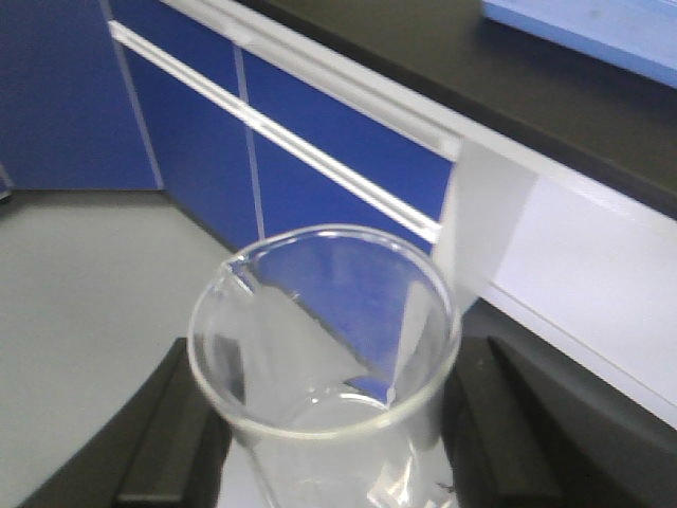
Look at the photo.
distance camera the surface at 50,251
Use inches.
53.6
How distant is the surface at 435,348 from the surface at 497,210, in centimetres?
79.5
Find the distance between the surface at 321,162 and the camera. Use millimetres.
813
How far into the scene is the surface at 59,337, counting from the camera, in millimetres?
1188
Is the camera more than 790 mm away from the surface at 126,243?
Yes
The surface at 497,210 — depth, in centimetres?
86.5
